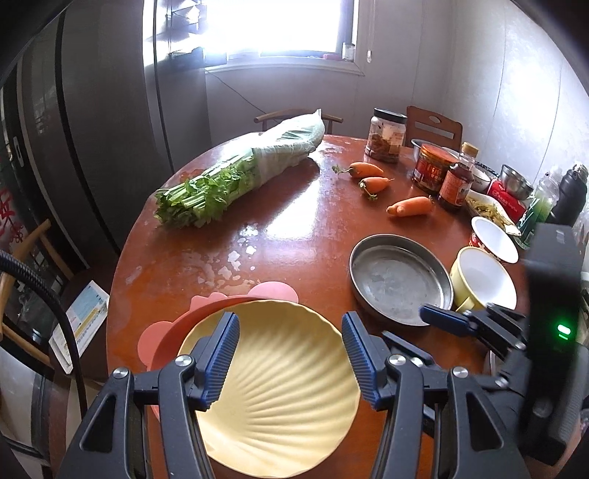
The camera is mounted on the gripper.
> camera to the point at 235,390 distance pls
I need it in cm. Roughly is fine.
Roughly 16 centimetres.
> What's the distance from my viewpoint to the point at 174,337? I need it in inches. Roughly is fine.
I'd say 7 inches.
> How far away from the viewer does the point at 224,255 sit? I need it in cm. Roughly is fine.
Close to 28 centimetres.
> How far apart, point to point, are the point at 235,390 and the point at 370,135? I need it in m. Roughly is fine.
About 0.63 metres, straight-line.
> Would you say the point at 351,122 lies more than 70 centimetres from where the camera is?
Yes.
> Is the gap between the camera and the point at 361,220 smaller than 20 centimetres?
No.
